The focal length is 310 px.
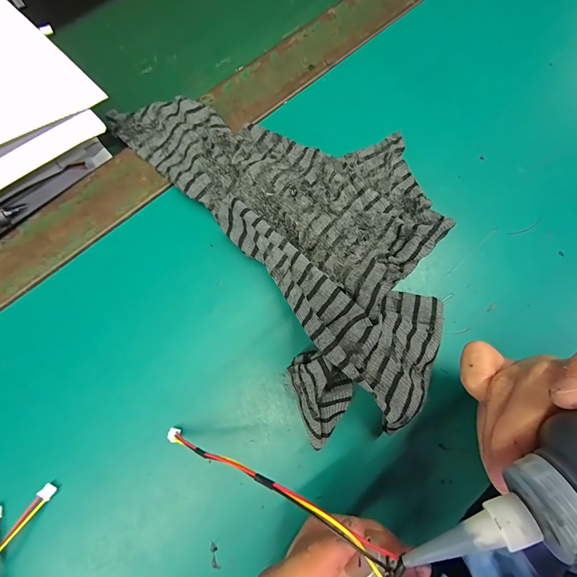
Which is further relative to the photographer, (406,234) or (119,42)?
(119,42)

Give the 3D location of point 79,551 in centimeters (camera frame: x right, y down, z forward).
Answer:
(-12.4, 15.8, 18.4)

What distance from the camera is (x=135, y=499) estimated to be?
0.623 ft

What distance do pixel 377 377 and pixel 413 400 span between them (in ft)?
0.087

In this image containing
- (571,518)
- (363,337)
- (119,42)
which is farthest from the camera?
(119,42)

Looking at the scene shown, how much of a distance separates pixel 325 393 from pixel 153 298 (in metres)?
0.139

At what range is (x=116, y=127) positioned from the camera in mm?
263

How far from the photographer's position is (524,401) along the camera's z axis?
0.393ft

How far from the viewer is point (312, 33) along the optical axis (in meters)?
0.283

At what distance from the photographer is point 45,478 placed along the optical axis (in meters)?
0.194

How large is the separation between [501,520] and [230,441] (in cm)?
15.0

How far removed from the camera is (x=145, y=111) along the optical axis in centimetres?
26.3

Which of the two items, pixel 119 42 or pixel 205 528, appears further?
pixel 119 42

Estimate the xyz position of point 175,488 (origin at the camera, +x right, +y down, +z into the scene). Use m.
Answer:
(-0.070, 0.125, 0.191)

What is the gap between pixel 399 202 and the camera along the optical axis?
9.13 inches

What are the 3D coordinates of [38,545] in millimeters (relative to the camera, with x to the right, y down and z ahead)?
(-150, 155, 186)

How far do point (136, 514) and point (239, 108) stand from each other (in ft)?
0.976

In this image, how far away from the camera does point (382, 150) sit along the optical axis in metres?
0.234

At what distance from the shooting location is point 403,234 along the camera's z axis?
205 mm

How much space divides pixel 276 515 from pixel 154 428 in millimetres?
95

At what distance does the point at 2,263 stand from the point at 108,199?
8.4cm

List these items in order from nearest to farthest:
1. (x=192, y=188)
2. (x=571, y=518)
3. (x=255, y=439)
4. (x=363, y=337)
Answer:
(x=571, y=518) < (x=363, y=337) < (x=255, y=439) < (x=192, y=188)
